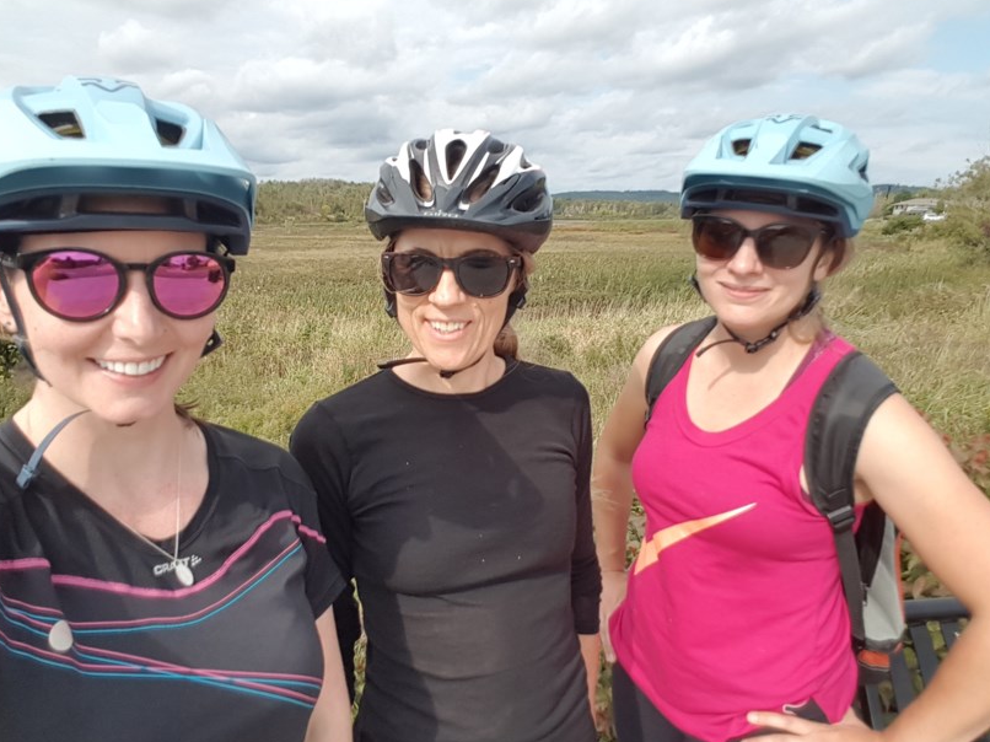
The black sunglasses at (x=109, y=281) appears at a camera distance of 23 in.
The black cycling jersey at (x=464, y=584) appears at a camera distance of 32 in.
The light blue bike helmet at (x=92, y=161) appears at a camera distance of 22 in.
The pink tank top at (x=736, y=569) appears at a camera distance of 33 in.
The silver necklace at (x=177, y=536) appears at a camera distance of 25 in.
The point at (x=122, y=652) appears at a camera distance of 23 in.
